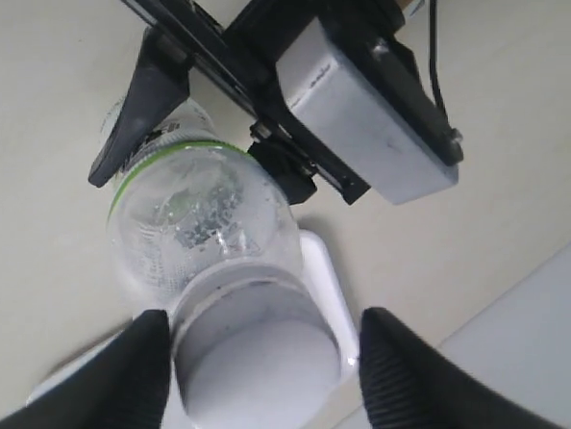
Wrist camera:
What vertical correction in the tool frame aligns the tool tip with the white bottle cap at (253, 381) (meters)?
Down by 0.003 m.
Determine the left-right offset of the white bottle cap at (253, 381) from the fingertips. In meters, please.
Left by 0.004 m.
